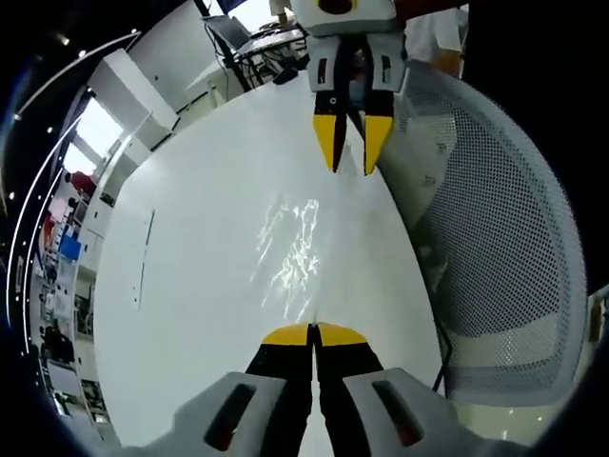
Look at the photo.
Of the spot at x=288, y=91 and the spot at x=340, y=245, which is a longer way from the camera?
The spot at x=288, y=91.
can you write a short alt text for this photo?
a white tabletop next to a grey mesh container in a cluttered workspace.
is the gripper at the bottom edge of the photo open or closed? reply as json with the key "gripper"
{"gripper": "closed"}
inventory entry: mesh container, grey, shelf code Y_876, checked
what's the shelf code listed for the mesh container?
Y_876
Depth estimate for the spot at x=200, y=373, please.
9.0 inches.
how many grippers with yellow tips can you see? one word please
two
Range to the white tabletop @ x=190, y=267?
12.7 inches.
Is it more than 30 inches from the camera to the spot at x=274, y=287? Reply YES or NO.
NO.
